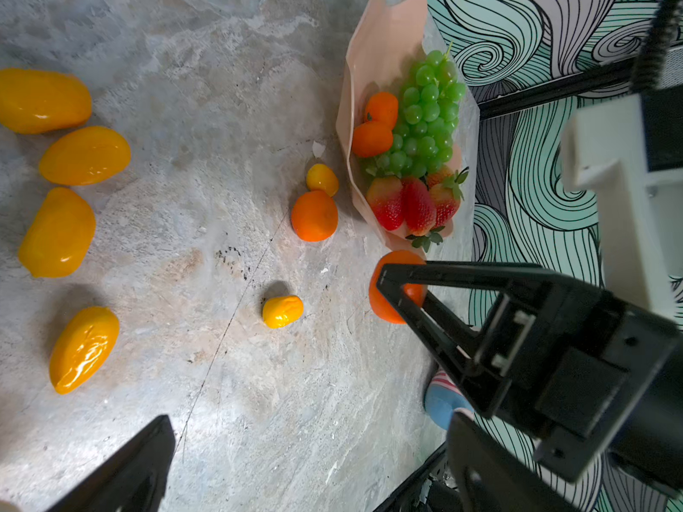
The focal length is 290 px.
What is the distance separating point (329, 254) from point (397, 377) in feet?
0.74

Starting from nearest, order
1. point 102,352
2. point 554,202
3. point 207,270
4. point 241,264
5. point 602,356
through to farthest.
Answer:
point 602,356
point 102,352
point 207,270
point 241,264
point 554,202

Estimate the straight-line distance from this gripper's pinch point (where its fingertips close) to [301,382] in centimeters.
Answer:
18.8

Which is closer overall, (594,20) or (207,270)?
(207,270)

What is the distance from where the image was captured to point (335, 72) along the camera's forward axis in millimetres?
305

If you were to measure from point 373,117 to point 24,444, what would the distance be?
0.35 meters

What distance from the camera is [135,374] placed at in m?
0.16

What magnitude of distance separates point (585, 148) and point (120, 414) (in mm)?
263

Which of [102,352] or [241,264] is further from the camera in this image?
[241,264]

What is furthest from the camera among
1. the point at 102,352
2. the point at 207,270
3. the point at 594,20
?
the point at 594,20

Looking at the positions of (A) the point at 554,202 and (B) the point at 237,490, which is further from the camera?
(A) the point at 554,202

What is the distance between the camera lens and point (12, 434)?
11.6 centimetres

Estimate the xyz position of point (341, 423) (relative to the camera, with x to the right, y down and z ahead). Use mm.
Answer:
(-2, 176, 319)

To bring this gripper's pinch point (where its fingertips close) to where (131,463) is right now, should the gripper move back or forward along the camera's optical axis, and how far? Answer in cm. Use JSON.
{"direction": "back", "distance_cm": 2.6}

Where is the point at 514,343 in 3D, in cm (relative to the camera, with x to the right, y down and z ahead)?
(7.0, 3.4, 12.6)

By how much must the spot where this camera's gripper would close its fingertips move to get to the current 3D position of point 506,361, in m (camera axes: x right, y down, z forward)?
(0.078, -0.012, 0.033)

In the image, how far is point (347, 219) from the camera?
325mm

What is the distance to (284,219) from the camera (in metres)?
0.25

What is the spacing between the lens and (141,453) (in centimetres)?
7.0

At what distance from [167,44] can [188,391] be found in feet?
0.69

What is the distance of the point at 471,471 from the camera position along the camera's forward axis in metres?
0.08

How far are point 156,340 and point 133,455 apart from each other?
0.12 meters

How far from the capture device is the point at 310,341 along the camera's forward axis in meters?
0.28

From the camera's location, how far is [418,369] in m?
0.48

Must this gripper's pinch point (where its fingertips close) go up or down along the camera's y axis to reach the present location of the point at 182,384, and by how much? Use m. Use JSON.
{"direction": "down", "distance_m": 0.027}

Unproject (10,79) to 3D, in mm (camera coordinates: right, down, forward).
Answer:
(-136, -68, 105)

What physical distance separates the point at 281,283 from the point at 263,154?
102 millimetres
